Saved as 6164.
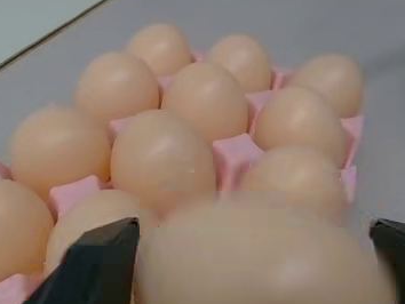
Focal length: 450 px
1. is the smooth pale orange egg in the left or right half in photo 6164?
Left.
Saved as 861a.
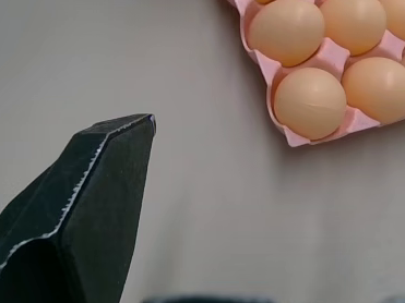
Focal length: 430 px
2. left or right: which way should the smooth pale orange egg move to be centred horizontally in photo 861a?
Left.
